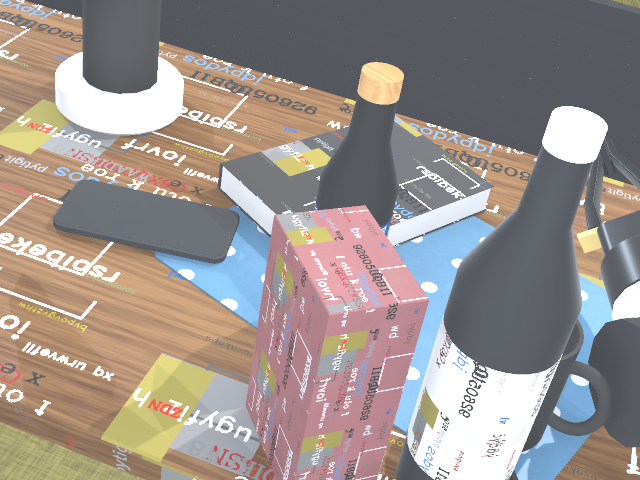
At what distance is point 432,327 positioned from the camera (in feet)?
2.668

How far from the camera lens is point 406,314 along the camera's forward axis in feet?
1.848

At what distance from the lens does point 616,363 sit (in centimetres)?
68.7

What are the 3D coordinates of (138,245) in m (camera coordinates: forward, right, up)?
(0.835, -0.159, -0.005)

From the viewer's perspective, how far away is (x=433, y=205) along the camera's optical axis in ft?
2.973

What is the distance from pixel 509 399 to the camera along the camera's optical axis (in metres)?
0.575

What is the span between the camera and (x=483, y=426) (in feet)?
1.937

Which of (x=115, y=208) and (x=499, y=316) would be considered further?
(x=115, y=208)

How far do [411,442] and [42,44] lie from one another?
70.2 cm

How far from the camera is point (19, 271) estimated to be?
0.794 metres

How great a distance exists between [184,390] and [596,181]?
40.8 cm

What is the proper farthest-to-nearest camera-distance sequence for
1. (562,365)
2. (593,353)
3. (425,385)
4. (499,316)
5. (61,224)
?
1. (61,224)
2. (593,353)
3. (562,365)
4. (425,385)
5. (499,316)

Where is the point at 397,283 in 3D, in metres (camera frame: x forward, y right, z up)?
(0.569, 0.046, -0.026)

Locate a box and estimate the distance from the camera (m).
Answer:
(331,345), 0.556 m

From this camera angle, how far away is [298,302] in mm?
583

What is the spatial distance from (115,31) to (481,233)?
16.13 inches

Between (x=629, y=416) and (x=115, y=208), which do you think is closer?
(x=629, y=416)

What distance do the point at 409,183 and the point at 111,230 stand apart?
0.950ft
